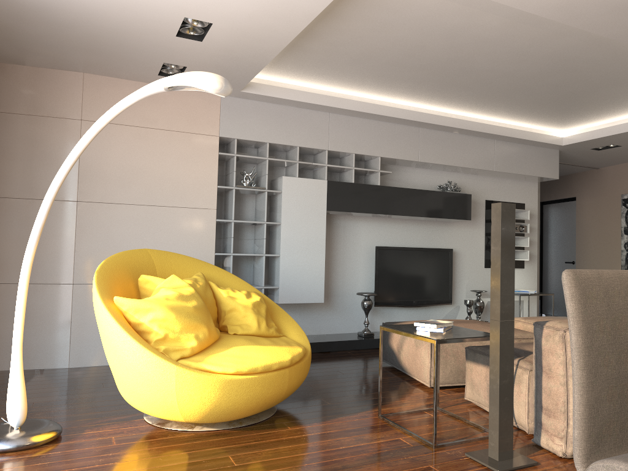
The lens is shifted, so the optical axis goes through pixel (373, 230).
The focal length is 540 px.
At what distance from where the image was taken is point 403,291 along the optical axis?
6.37 m

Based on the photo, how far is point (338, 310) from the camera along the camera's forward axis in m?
6.10

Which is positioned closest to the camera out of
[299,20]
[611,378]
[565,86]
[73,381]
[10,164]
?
[611,378]

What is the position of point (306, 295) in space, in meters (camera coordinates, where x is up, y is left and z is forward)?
(-0.67, 0.68, 5.52)

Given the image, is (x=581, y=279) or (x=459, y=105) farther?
(x=459, y=105)

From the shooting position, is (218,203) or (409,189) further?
(409,189)

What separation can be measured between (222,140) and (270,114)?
546mm

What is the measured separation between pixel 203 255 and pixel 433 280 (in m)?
2.81

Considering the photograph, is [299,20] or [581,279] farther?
[299,20]

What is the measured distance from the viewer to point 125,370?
2713mm

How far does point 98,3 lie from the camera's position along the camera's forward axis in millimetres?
3312

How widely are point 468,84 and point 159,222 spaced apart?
3187 millimetres

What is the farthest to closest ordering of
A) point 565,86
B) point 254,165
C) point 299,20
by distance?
point 254,165, point 565,86, point 299,20

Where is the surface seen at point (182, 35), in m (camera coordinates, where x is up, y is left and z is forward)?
(1.38, 1.35, 3.81)

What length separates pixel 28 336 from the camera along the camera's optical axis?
440 cm

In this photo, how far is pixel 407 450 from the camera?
2763 mm

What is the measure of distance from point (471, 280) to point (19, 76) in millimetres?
5283

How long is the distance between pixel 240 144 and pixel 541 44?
119 inches

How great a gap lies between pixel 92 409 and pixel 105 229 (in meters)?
1.81

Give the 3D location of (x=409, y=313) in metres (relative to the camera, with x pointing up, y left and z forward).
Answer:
(-1.02, -0.44, 6.56)

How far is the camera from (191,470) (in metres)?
2.45

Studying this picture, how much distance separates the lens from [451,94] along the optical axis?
5.61m

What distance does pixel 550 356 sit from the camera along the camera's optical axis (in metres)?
2.78
